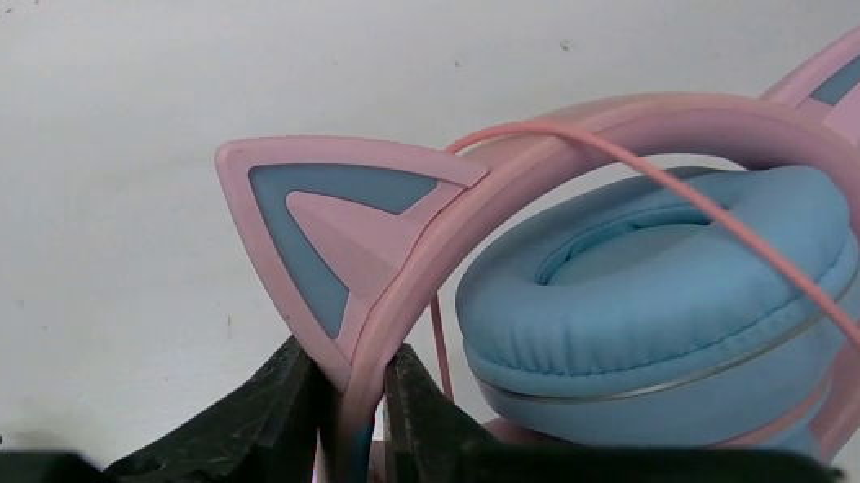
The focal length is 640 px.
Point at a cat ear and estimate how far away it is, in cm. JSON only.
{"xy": [332, 212], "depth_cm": 12.1}
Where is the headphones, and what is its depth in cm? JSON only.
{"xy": [691, 307], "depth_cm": 12.1}
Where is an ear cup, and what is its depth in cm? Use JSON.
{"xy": [622, 323], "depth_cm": 12.3}
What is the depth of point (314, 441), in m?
0.085
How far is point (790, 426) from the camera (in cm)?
12.9
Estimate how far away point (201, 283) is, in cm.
44.6
